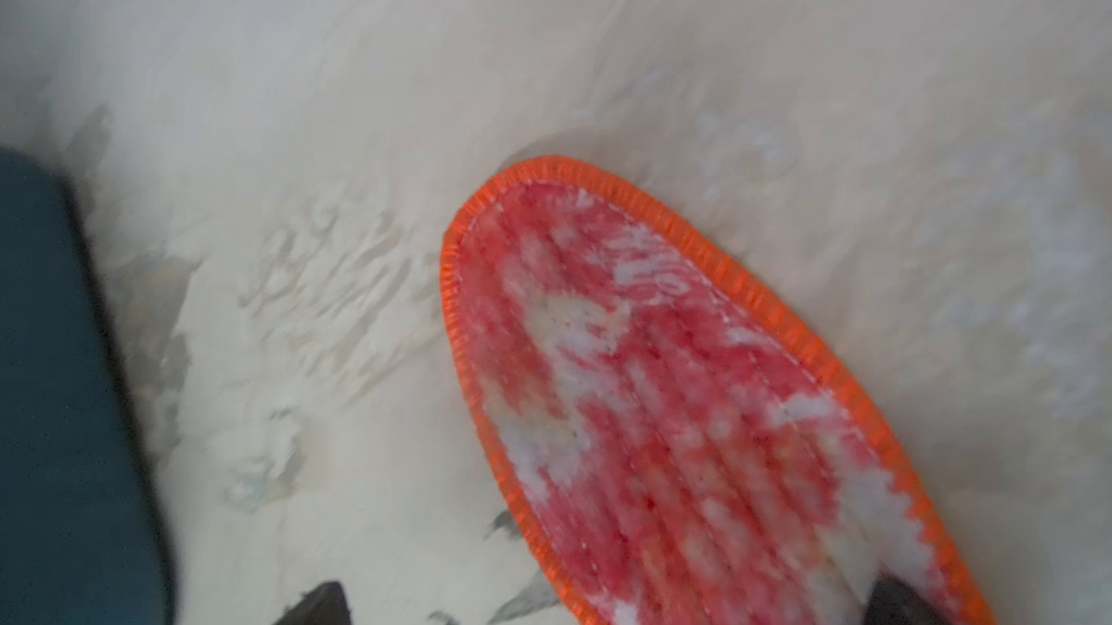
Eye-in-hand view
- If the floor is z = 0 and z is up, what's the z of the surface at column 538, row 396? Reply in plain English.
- It's 0.0 in up.
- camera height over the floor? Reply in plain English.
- The camera is at 4.5 in.
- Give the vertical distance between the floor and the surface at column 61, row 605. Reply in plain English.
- Its height is 1.4 in.
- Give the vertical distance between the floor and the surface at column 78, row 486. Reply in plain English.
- It's 1.0 in up.
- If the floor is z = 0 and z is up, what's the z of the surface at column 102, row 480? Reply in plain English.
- Its height is 0.7 in.
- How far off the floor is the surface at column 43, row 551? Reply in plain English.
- It's 1.4 in up.
